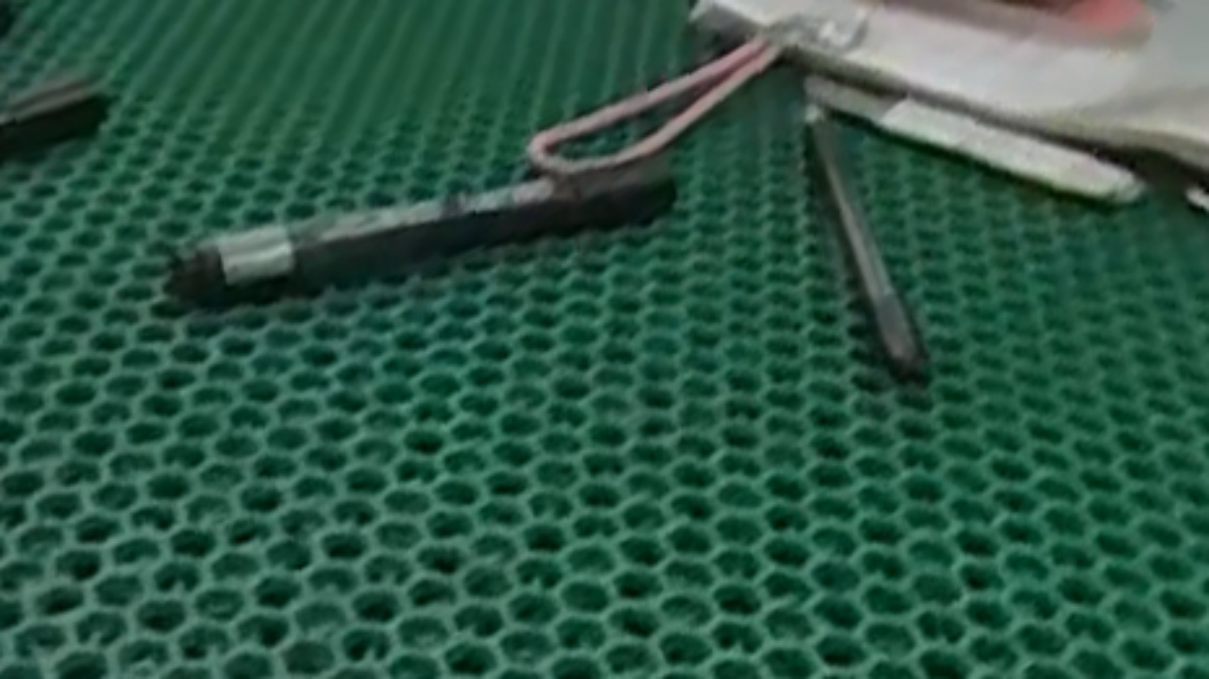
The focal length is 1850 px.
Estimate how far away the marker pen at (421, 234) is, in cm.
48.1
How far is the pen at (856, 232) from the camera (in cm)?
50.4
